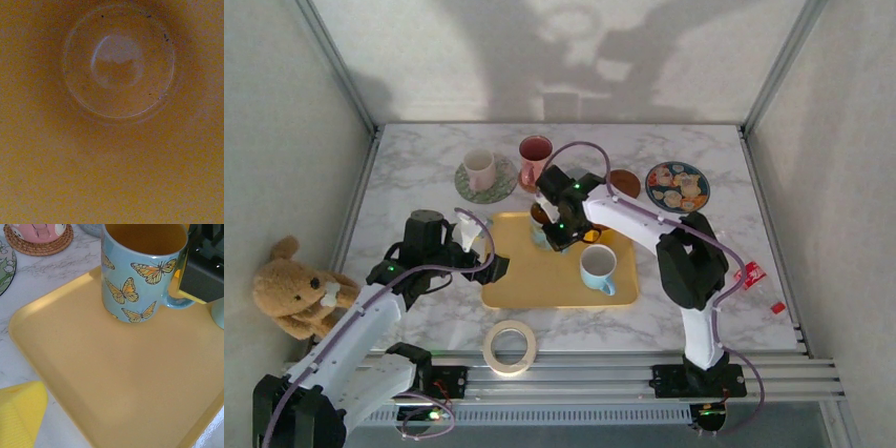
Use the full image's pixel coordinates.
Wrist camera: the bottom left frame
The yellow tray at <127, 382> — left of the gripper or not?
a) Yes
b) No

a) Yes

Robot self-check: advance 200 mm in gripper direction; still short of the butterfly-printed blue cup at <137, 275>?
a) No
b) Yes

a) No

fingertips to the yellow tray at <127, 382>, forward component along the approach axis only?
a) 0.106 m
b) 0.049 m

a) 0.106 m

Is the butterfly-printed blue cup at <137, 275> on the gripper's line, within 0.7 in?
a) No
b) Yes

a) No

